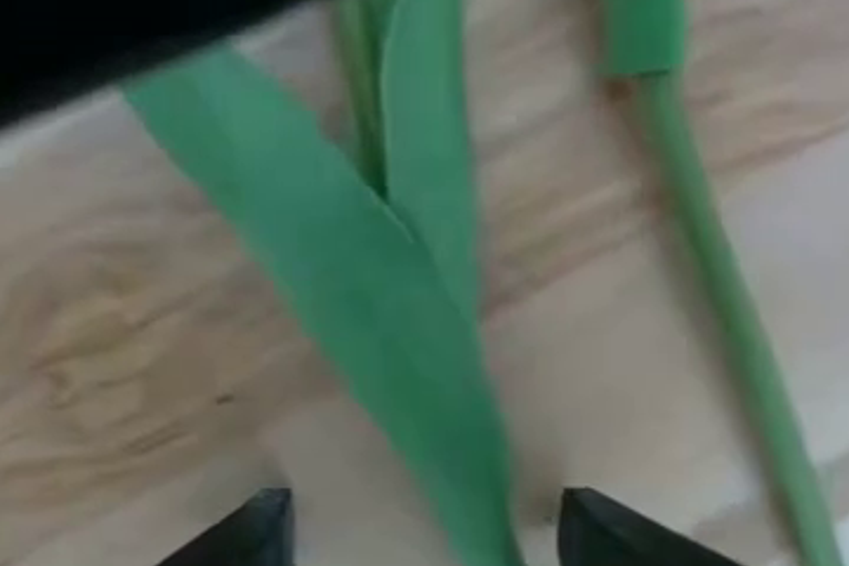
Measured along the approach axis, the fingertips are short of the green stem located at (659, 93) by 0.7 centimetres.
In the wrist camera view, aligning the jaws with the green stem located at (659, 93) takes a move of 2.7 centimetres to the right and 5.8 centimetres up.
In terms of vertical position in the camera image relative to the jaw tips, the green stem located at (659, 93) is further up.
